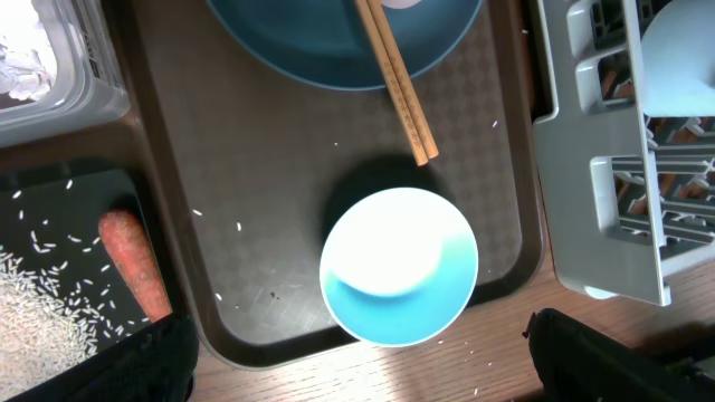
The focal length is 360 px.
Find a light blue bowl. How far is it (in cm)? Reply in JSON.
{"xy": [398, 319], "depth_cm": 29.3}
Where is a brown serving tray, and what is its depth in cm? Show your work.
Pixel: (266, 149)
Opposite edges: (154, 187), (531, 144)
Apparent size = √((531 - 154)² + (187 - 144)²) = 379 px
Physical size ≈ 30.5 cm
Depth = focal length · physical size / apparent size = 360 · 30.5 / 379 = 29.0 cm
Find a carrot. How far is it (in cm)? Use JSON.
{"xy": [123, 235], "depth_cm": 24.7}
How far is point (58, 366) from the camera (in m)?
0.27
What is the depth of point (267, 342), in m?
0.30
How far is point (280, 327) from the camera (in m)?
0.30
